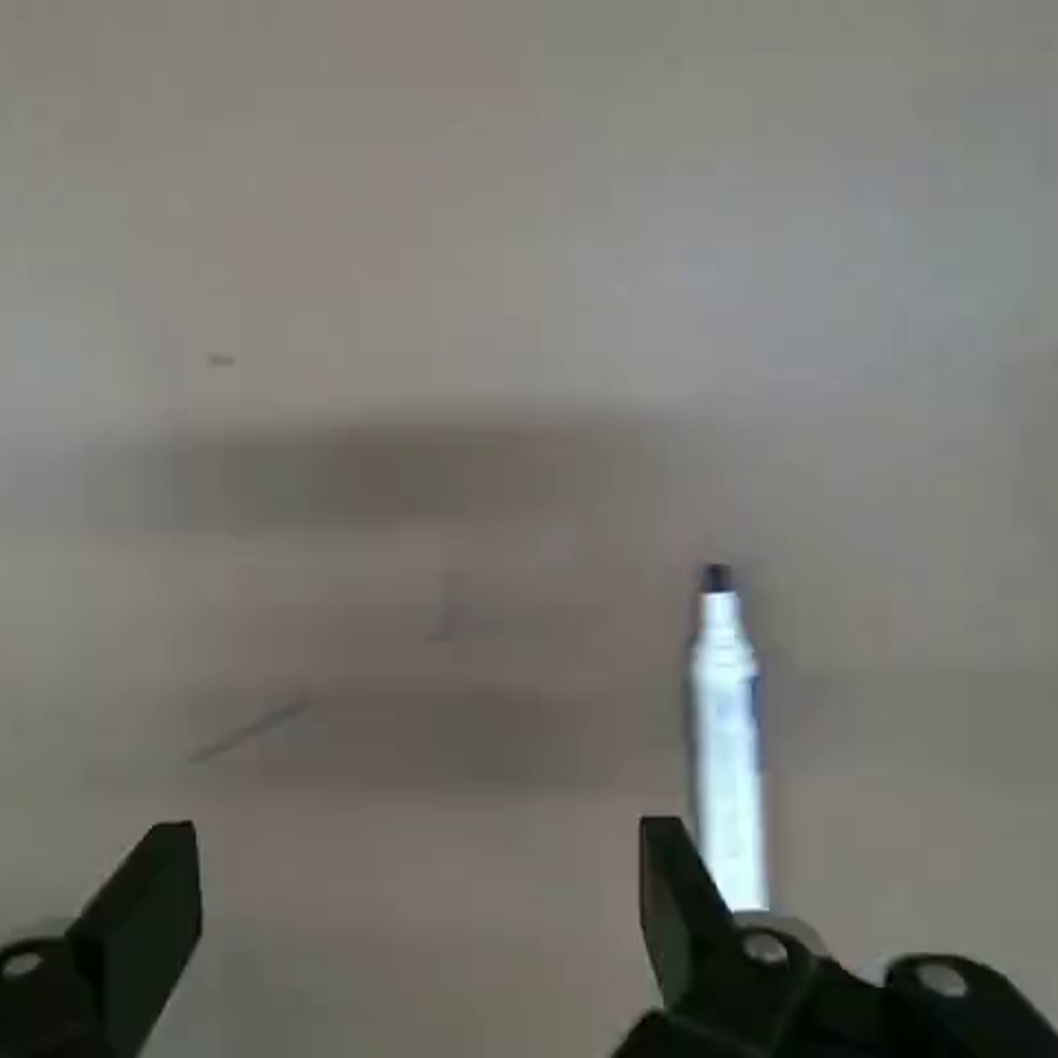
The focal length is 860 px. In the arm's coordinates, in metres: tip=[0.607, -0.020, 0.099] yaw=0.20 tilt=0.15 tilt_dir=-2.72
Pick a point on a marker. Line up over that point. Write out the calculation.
Marker: at (726, 708)
Going straight down, the gripper lands at: (491, 672)
Gap right in the picture ~ 0.066 m
Gap up in the picture ~ -0.006 m
Picture right, in the arm's axes = (cos(yaw), sin(yaw)) = (cos(0.20), sin(0.20)) = (0.980, 0.199)
Picture up, in the arm's axes = (-sin(yaw), cos(yaw)) = (-0.199, 0.980)
Move = gap right * picture right + gap up * picture up = 0.066 * (0.980, 0.199) + (-0.006) * (-0.199, 0.980) = (0.066, 0.007) m
Target = tip + move = (0.607, -0.020) + (0.066, 0.007) = (0.673, -0.013) m
Length of the move = sqrt(0.066**2 + 0.007**2) = 0.066 m
Lined up before the move (within 0.02 m)? 0.066 >= 0.02, so no
